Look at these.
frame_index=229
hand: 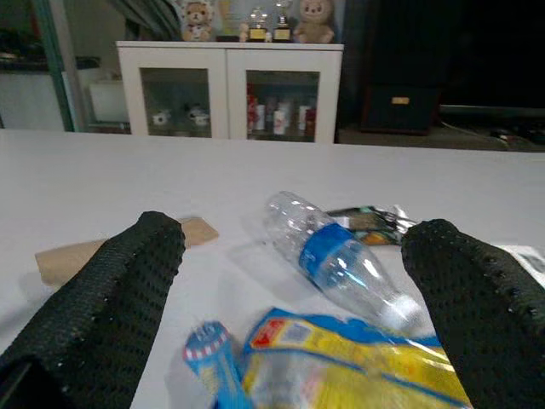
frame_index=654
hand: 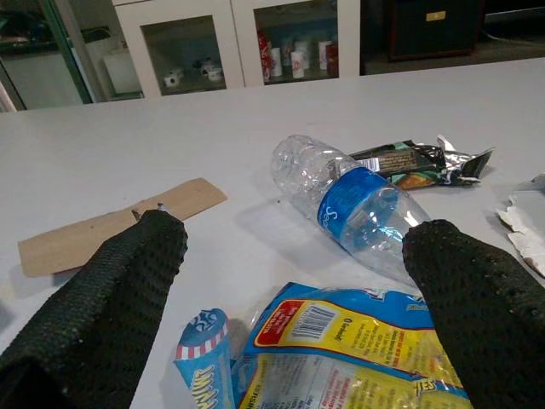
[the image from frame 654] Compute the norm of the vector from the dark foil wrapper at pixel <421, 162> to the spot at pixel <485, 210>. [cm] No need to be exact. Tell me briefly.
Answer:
Looks like 6 cm.
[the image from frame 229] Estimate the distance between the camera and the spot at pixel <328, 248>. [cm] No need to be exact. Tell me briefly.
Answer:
That's 26 cm.
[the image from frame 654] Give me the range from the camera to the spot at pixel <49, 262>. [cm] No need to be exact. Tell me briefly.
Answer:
I'd estimate 24 cm.
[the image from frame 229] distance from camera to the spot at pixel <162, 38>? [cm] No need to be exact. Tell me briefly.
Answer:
130 cm or so.
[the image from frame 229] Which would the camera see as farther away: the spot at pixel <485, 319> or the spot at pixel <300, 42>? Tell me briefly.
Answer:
The spot at pixel <300, 42> is the farther one.
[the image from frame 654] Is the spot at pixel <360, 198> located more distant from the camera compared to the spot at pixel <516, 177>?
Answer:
no
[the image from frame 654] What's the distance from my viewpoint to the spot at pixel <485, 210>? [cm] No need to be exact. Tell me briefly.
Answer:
24 cm, roughly.
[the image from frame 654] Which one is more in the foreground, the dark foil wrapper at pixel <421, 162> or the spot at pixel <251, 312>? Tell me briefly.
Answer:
The spot at pixel <251, 312>, by the look of it.
